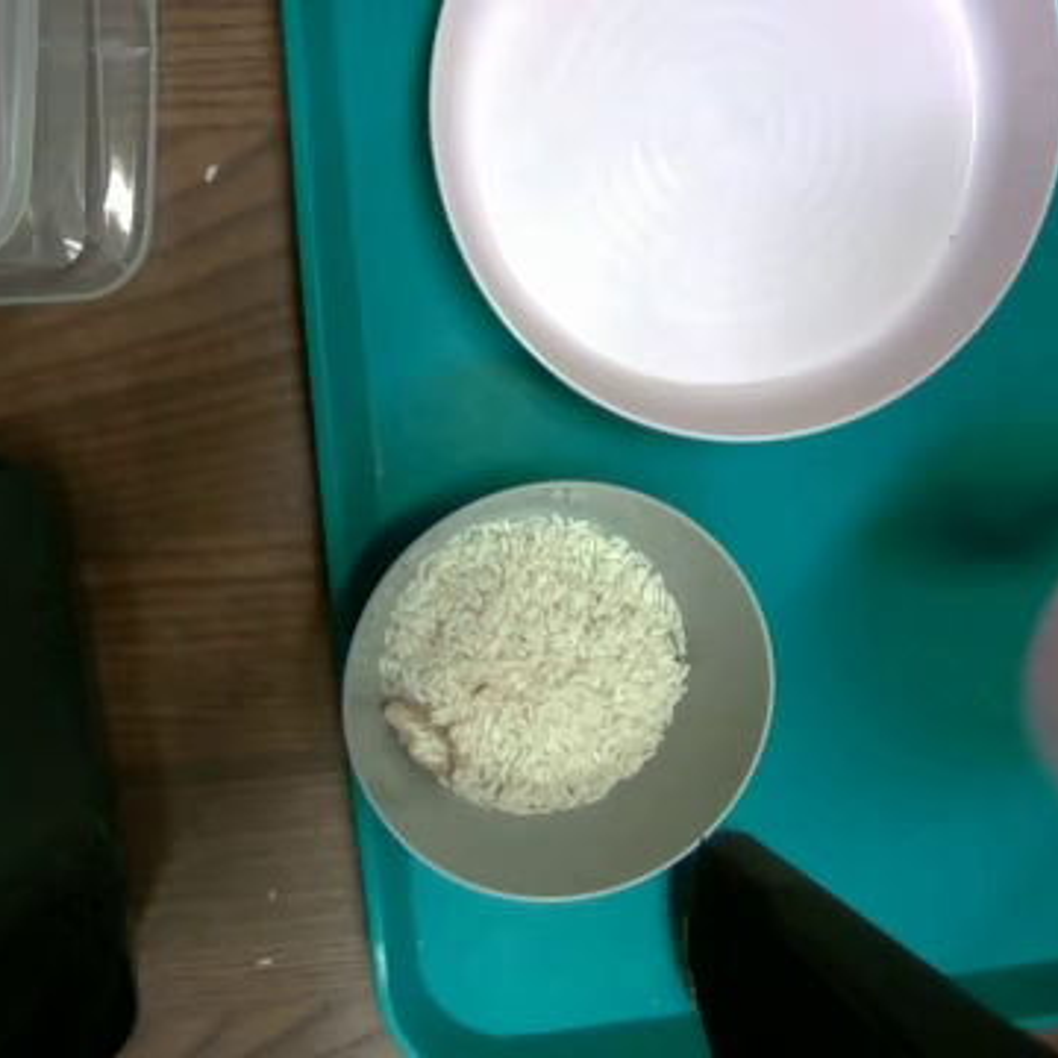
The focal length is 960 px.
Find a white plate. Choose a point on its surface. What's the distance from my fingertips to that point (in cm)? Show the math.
Where the fingertips would meet: pixel (402, 870), depth ≈ 9.5 cm
White plate: pixel (745, 174), depth ≈ 28.9 cm
Ahead = object depth - fingertip depth = 28.9 - 9.5 = 19.4 cm
Right of the fingertips ≈ 10.2 cm
Down from the fingertips ≈ -14.2 cm
Straight-line distance = sqrt(ahead^2 + right^2 + down^2) = sqrt(19.4^2 + 10.2^2 + (-14.2)^2) = 26.1 cm
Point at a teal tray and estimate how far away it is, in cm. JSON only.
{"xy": [900, 524], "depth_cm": 31.3}
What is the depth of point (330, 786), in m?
0.312
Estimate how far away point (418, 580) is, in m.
0.290
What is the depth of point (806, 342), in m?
0.297
